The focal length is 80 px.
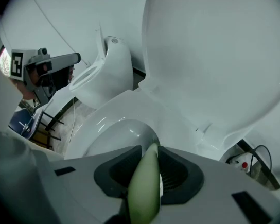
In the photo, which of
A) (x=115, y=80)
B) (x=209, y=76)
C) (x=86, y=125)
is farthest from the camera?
(x=115, y=80)

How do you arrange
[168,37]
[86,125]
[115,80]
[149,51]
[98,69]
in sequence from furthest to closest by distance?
[115,80] > [98,69] > [86,125] > [149,51] > [168,37]

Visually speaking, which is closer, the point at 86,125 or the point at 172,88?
the point at 172,88

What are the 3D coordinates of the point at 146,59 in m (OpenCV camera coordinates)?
(0.017, -0.181, 0.239)

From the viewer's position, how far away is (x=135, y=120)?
252 mm

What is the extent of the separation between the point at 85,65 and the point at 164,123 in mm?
1407

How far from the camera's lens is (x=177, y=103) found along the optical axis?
21.9 centimetres

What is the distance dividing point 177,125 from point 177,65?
0.152 meters

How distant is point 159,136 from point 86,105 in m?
1.183

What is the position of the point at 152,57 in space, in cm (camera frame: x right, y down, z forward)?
(3.7, -17.4, 21.3)

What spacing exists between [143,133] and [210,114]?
0.848 feet

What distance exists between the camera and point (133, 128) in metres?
0.312

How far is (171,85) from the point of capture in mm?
216

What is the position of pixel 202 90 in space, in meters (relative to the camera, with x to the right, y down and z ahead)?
(0.138, -0.047, 0.138)

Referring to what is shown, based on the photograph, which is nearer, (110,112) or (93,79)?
(110,112)

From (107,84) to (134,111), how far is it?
19.67 inches

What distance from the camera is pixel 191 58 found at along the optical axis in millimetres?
120

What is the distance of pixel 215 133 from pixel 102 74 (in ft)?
2.325

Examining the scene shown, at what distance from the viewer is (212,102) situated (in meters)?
0.125

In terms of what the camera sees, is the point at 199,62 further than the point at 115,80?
No

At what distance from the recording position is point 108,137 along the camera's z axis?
0.293 metres

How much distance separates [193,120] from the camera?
0.182m

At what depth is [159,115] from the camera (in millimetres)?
214
